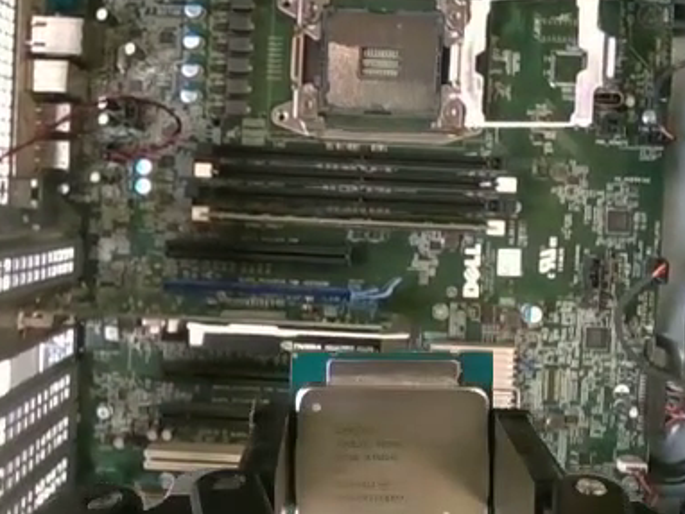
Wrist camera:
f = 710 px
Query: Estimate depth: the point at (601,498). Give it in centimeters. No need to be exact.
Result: roughly 11 cm
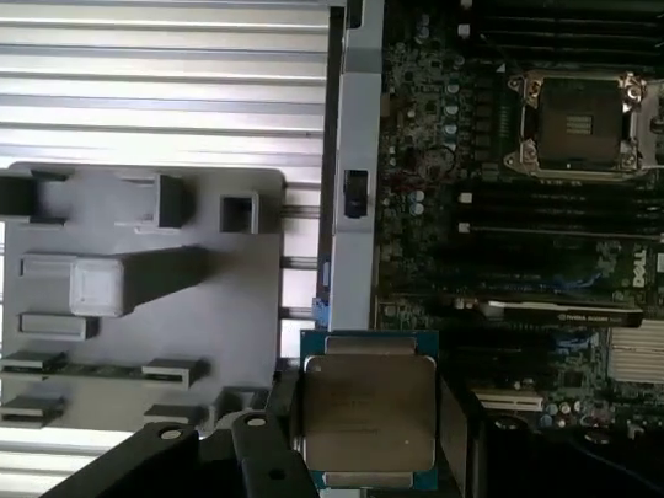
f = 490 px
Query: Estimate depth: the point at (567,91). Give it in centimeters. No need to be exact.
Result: roughly 34 cm
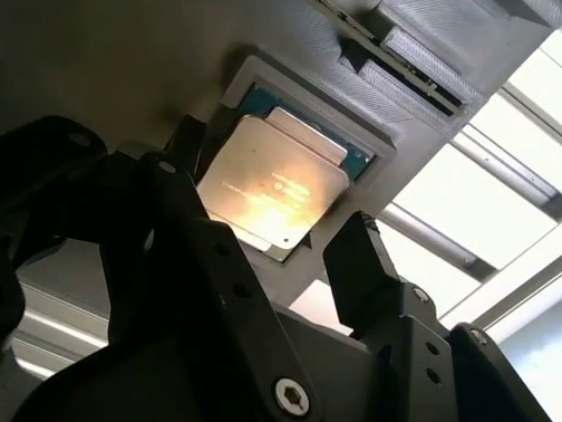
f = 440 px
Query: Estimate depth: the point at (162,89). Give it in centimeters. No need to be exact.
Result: roughly 14 cm
